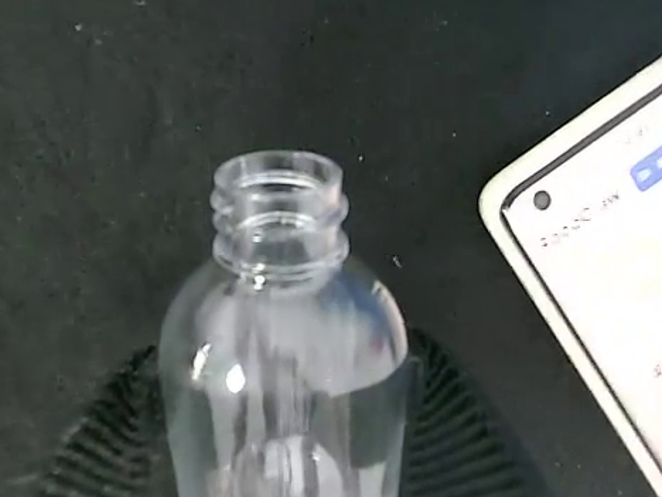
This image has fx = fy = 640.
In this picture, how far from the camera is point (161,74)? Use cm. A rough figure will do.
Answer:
About 15 cm.
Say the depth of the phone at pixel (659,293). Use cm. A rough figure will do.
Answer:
About 17 cm.
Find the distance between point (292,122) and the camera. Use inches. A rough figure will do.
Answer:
About 6 in.
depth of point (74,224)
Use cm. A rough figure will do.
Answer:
About 16 cm.
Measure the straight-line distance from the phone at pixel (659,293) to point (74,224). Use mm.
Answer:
About 149 mm.
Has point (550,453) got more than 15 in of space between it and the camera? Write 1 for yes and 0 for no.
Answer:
0
